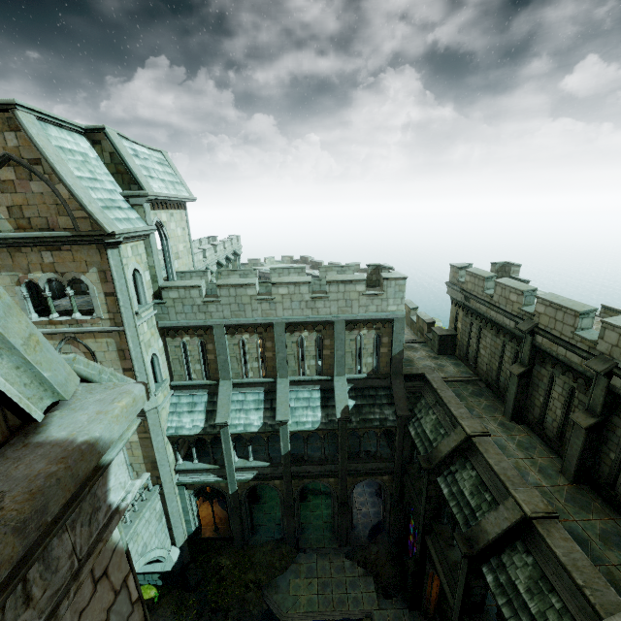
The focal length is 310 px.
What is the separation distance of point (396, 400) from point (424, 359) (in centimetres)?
486

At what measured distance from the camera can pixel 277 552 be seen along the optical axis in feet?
61.8

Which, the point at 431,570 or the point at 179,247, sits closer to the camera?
the point at 431,570

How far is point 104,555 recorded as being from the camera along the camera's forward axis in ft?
7.00

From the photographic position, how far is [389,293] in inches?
632

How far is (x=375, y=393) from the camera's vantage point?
17.6m

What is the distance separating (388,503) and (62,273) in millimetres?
21152

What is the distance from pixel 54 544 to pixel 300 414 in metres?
16.5

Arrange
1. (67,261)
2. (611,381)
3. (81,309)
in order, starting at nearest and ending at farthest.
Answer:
(611,381)
(67,261)
(81,309)

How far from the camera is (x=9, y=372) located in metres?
1.40

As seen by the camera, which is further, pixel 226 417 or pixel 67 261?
pixel 226 417

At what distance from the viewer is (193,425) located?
671 inches

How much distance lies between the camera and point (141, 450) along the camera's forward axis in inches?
619

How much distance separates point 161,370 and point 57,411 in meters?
16.6

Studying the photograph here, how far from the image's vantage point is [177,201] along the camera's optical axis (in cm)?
1941

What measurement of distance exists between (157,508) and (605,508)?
19112 mm

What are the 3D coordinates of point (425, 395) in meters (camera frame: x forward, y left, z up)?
(17.14, -6.35, -4.69)

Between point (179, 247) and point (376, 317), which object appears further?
point (179, 247)

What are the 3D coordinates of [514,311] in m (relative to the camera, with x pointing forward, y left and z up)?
(14.41, -9.48, -0.07)

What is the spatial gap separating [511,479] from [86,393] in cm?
1318

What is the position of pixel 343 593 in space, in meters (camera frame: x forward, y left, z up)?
(17.08, -1.84, -15.56)

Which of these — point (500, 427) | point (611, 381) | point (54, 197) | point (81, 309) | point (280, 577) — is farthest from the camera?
point (280, 577)

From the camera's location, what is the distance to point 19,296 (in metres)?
13.4
